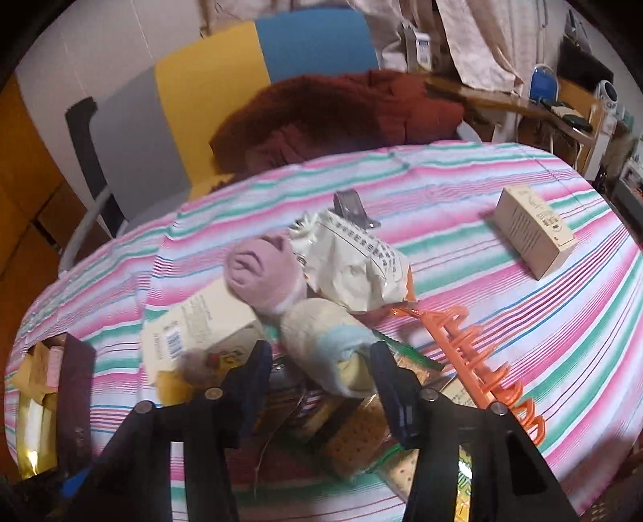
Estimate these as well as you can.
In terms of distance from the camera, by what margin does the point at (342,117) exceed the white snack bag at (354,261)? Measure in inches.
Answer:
~10.2 inches
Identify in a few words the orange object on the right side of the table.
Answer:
an orange claw hair clip
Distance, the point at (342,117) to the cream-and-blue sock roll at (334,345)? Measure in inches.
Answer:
~18.6 inches
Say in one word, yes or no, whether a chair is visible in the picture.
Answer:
Yes
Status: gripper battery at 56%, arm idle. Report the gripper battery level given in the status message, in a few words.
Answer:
56%
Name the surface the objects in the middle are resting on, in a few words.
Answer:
a table with a striped cloth
